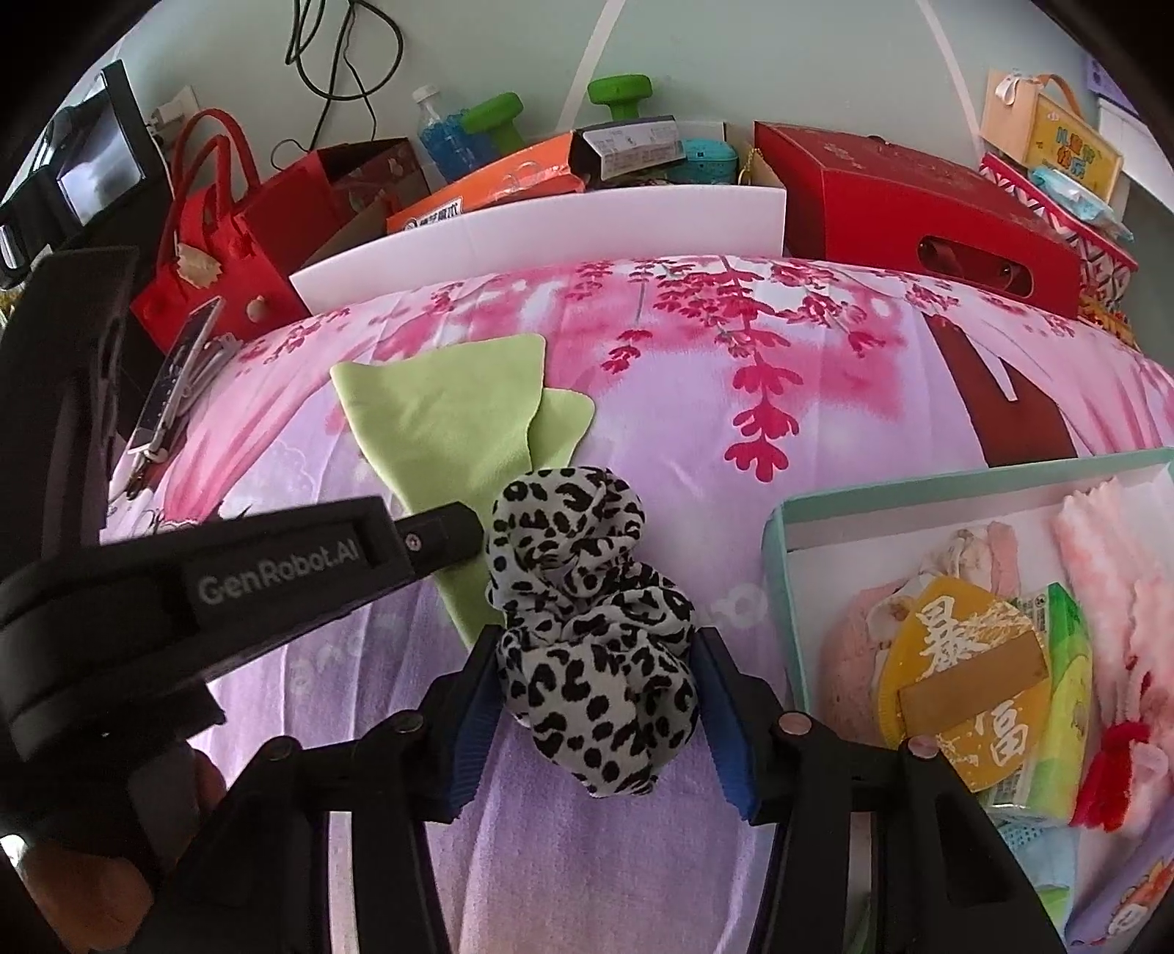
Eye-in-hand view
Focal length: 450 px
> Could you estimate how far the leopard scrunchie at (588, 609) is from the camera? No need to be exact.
5 inches
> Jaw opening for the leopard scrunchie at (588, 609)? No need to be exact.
2 inches
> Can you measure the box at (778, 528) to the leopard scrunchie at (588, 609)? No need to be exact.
2 inches
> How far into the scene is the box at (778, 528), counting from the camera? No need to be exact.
4 inches
